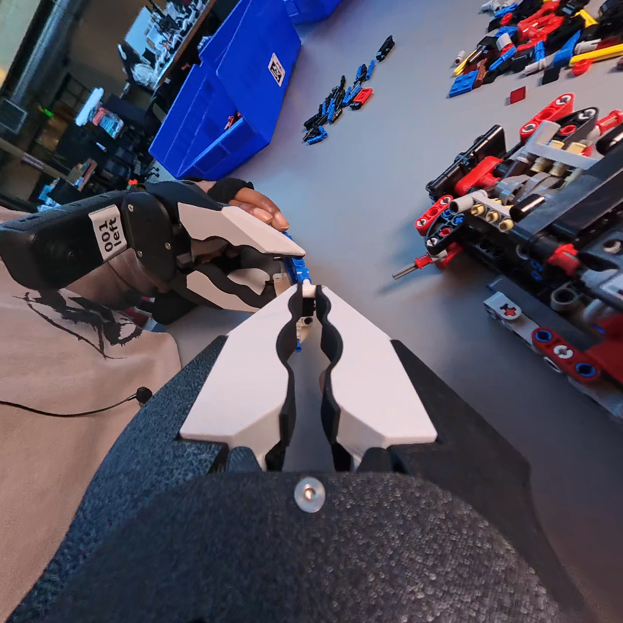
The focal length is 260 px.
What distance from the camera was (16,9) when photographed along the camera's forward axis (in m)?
3.89

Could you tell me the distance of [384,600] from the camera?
3.8 centimetres

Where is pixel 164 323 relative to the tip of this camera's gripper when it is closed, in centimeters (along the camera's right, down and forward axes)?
(-21.3, 3.1, 22.7)

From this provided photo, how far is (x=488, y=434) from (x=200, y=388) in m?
0.08

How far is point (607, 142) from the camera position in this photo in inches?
3.51

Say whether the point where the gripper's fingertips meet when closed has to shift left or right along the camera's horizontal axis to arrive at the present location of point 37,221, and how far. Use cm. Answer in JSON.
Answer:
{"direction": "left", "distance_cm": 16.8}

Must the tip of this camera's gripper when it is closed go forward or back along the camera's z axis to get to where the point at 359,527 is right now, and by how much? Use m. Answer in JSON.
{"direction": "back", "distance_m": 0.107}

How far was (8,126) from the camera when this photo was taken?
4.39 meters

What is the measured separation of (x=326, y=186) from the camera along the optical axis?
0.27 meters

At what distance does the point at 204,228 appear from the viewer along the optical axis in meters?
0.19

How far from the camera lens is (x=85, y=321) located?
29.8cm

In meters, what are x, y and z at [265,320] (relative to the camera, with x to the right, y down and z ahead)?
(-0.018, 0.004, 0.103)

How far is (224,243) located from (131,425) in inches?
7.97

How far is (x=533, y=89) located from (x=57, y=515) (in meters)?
0.42

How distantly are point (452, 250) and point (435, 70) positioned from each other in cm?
20.0

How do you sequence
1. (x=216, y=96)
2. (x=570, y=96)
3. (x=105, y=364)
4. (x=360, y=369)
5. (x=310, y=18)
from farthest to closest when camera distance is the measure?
1. (x=216, y=96)
2. (x=310, y=18)
3. (x=105, y=364)
4. (x=570, y=96)
5. (x=360, y=369)

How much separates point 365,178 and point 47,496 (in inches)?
13.65

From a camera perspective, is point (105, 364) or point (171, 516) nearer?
point (171, 516)

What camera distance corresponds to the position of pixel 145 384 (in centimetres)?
28.5

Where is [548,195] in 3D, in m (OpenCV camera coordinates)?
(0.097, -0.047, 0.107)

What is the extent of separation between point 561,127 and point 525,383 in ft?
0.39

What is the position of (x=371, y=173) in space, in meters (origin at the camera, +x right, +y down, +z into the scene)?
(0.053, -0.123, 0.233)

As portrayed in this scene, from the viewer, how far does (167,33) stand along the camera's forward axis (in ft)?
10.23

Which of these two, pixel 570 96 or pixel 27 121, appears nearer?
pixel 570 96

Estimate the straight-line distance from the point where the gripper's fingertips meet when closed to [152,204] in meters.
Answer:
0.15

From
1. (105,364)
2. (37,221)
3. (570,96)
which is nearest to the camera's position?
(570,96)

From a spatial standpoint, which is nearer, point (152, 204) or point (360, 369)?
point (360, 369)
